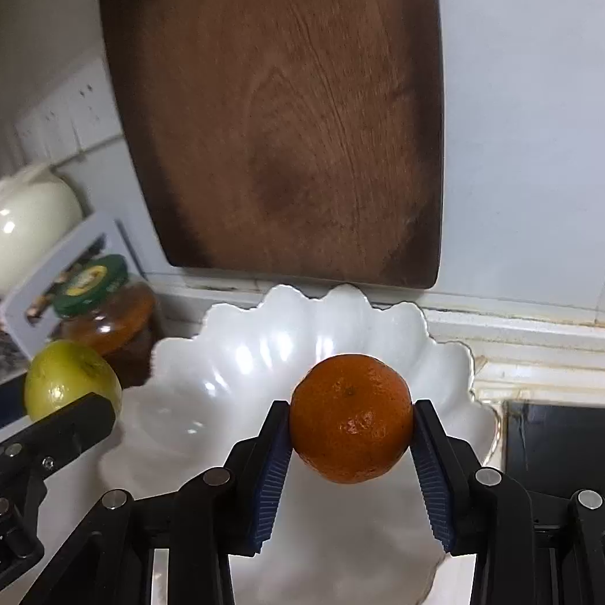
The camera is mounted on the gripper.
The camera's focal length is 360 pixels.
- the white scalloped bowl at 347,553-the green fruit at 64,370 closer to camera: the green fruit
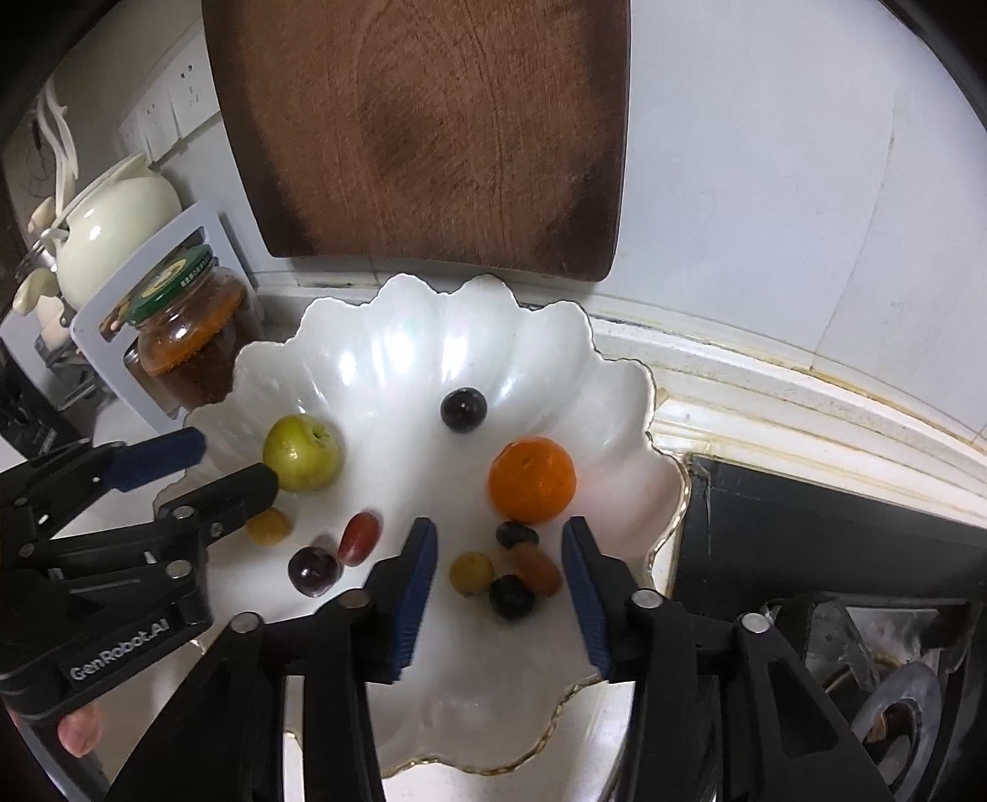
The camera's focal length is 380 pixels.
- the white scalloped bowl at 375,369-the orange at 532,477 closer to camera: the orange
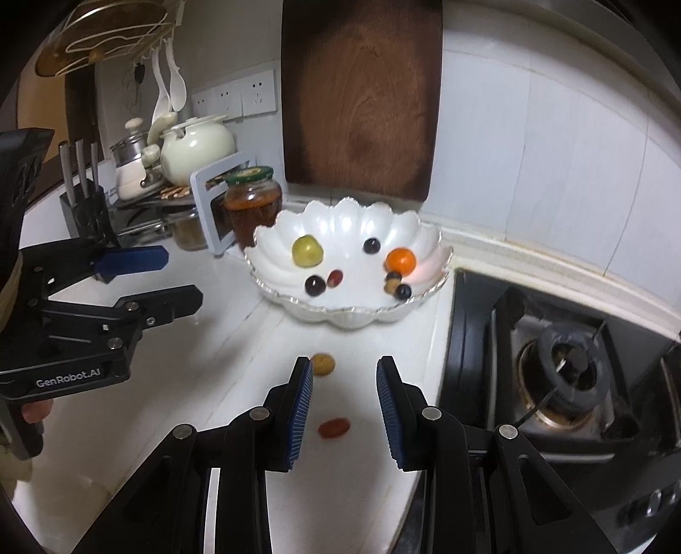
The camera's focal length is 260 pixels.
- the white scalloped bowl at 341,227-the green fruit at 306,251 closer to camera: the green fruit
